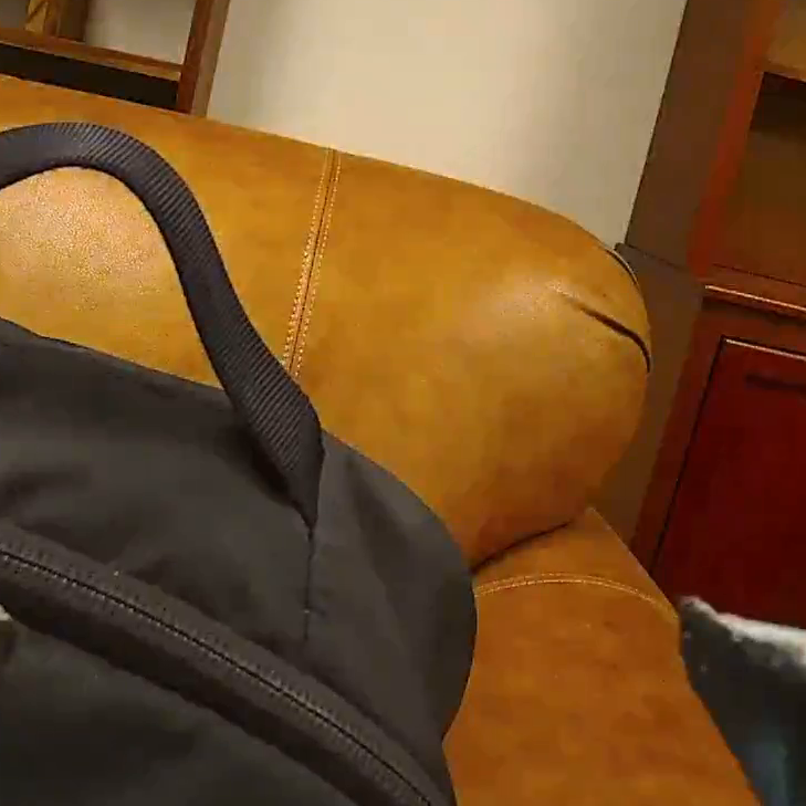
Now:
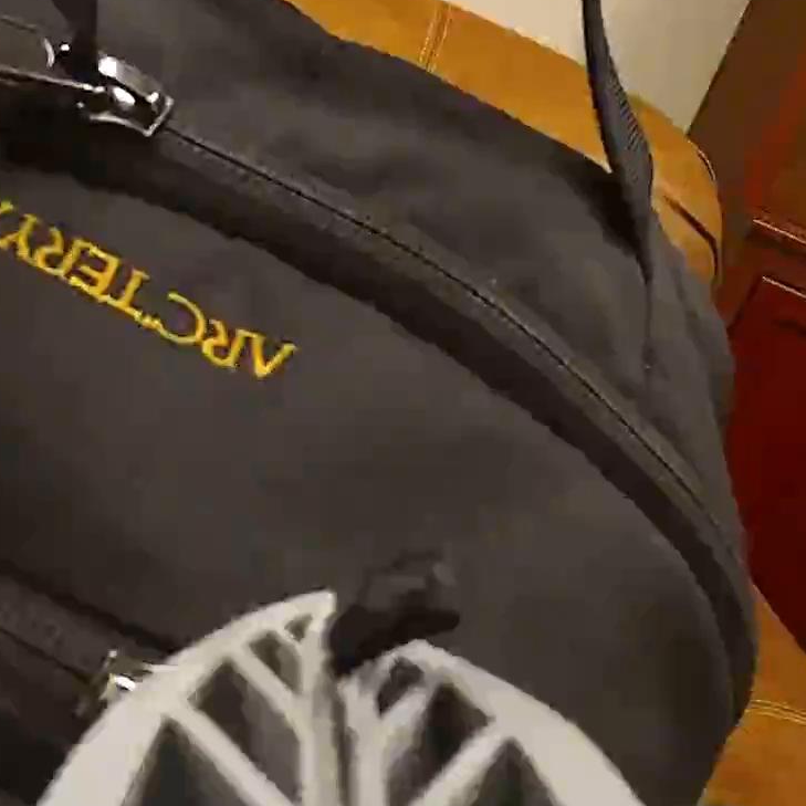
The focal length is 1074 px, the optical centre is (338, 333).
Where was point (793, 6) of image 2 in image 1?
[708, 71]
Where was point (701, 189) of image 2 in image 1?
[618, 287]
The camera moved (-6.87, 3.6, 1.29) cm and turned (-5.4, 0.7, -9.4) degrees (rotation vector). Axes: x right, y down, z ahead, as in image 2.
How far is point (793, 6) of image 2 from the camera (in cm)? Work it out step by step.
Same point in image 1: (708, 71)
Lens distortion: too large to triangulate
Depth: about 158.4 cm
